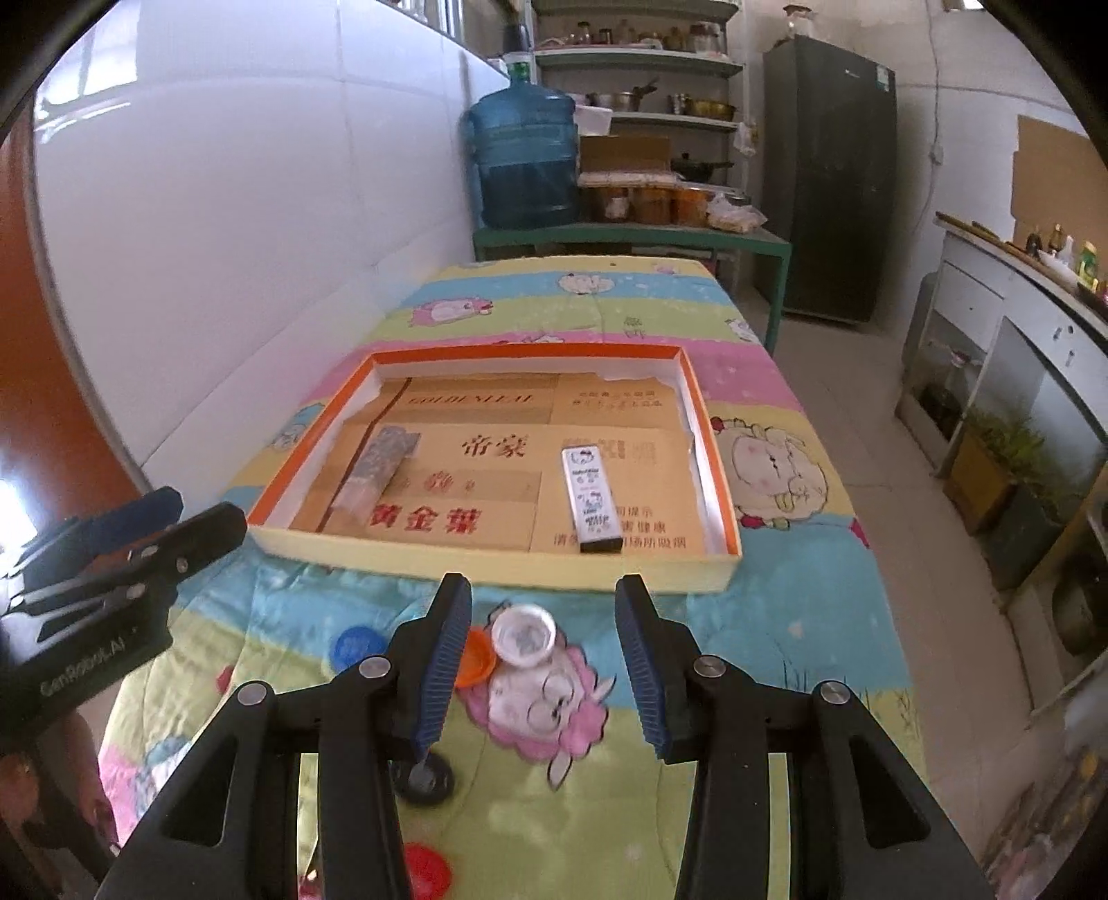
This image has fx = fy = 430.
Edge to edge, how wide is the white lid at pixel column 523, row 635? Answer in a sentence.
I'd say 3.2 cm.
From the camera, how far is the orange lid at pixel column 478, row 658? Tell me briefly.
Approximately 18.8 cm.
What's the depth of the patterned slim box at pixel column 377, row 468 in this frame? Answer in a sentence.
That's 27.8 cm.
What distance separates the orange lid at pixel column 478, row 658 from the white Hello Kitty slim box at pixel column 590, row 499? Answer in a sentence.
It comes to 11.3 cm.
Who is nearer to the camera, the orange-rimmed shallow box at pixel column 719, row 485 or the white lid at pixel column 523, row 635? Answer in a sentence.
The white lid is closer.
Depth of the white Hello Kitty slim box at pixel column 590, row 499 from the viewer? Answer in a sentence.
The camera is 25.2 cm from the white Hello Kitty slim box at pixel column 590, row 499.
